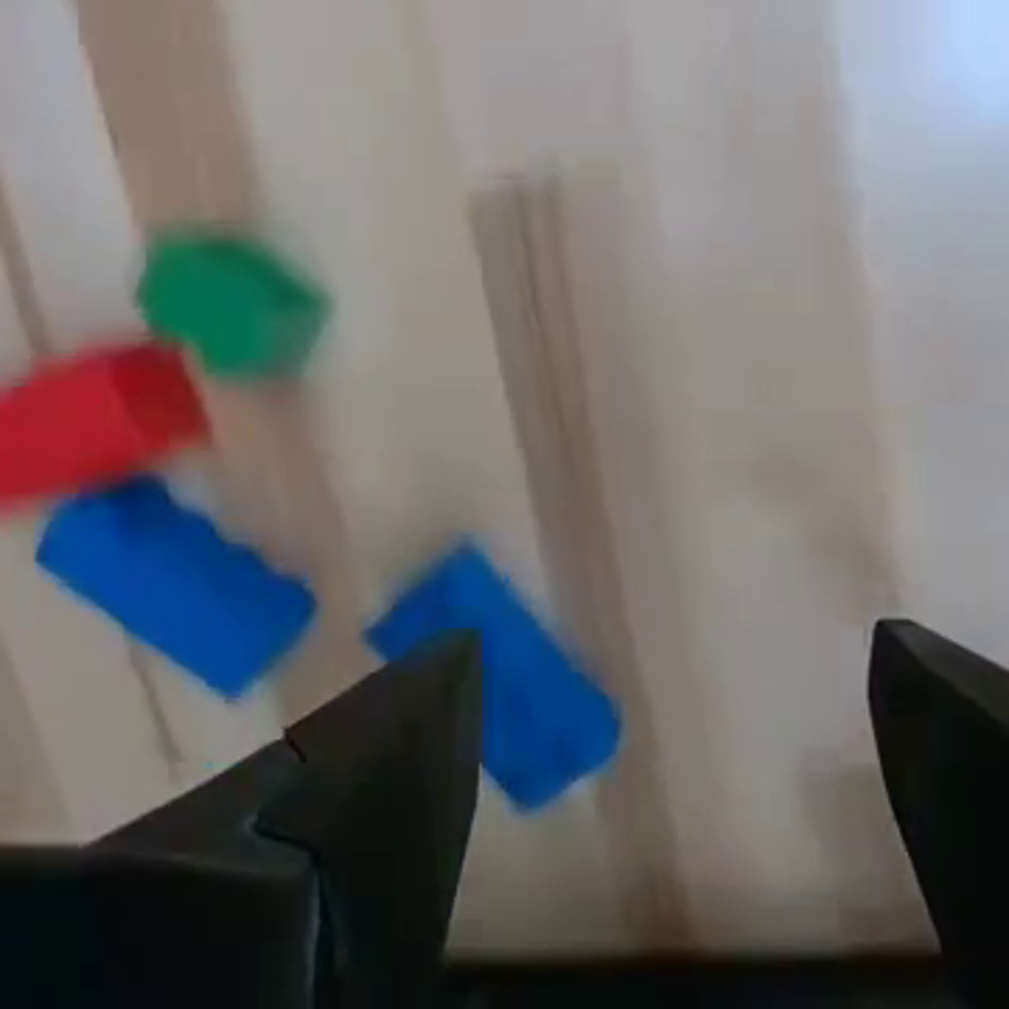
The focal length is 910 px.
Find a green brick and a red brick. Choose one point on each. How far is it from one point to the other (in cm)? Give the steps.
Green brick: at (231, 298), depth ≈ 20.7 cm
Red brick: at (65, 424), depth ≈ 22.3 cm
Offset in the image plane ≈ 5.5 cm
Depth offset = 22.3 − 20.7 = 1.6 cm
Total distance = √(offset in the image plane² + depth offset²) = √(5.5² + 1.6²) = 5.7 cm
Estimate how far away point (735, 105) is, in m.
0.199
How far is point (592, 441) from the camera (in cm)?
22.7
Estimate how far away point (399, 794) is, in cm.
7.3
